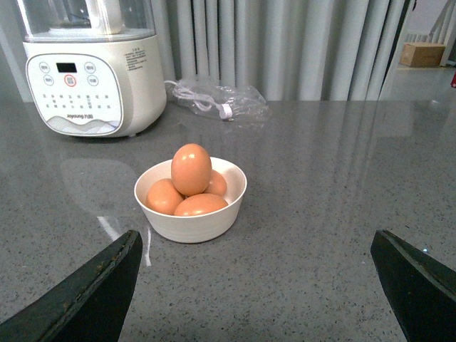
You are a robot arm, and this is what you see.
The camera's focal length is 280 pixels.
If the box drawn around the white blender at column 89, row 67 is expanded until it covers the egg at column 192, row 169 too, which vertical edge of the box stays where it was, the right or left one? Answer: Left
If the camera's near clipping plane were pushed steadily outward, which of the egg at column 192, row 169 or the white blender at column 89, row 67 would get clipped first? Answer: The egg
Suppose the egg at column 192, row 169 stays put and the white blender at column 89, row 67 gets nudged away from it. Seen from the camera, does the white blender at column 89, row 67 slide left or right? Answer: Left
